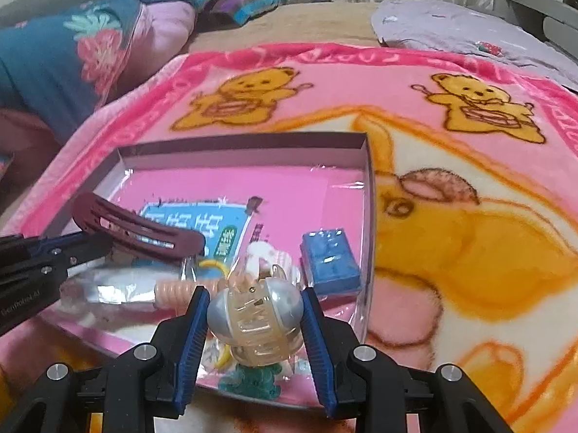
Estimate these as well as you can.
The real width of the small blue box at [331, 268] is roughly 33mm.
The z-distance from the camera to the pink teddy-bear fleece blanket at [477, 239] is 188mm.
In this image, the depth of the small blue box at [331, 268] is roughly 172mm.
